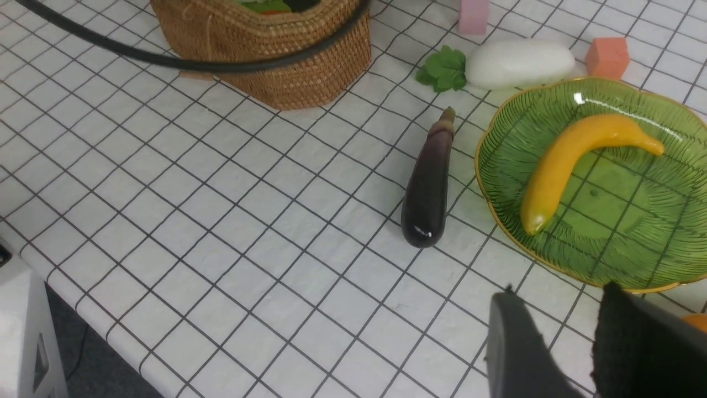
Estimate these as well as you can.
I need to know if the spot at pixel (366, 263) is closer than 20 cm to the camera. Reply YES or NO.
NO
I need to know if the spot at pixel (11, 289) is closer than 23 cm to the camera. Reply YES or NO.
NO
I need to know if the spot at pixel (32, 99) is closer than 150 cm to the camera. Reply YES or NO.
YES
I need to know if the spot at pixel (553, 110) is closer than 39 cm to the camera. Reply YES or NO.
NO
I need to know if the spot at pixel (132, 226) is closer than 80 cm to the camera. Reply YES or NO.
YES
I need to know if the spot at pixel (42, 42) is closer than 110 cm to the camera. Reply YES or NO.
YES
